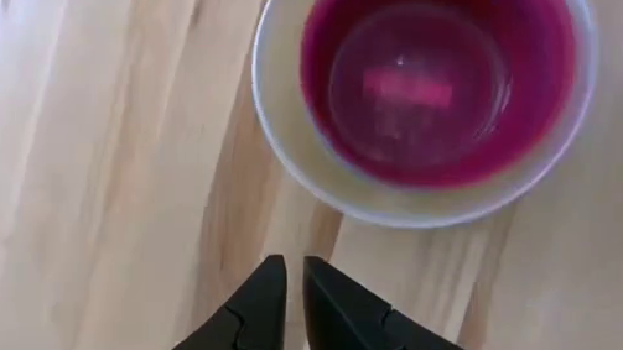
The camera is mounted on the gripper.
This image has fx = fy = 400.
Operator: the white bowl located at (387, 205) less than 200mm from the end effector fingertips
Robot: yes
